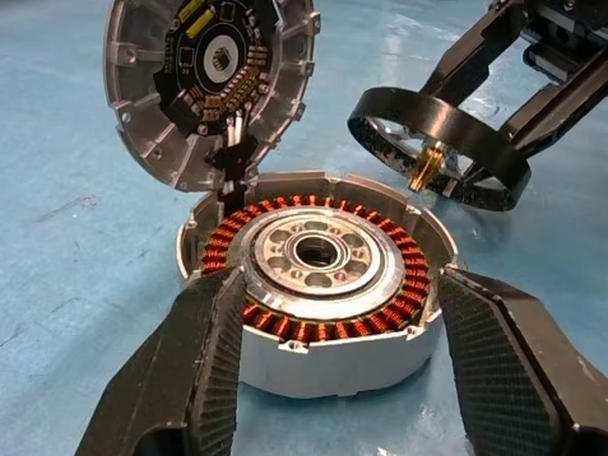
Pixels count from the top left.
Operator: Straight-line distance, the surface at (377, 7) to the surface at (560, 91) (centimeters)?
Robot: 44.9 centimeters
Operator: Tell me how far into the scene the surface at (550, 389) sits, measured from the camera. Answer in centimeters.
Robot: 6.6 centimeters
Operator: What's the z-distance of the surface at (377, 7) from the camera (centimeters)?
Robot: 59.9 centimeters
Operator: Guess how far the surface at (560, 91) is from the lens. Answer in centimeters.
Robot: 20.1 centimeters
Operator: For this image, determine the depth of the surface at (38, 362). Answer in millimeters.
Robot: 156 millimeters
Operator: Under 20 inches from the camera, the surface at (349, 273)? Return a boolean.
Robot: true
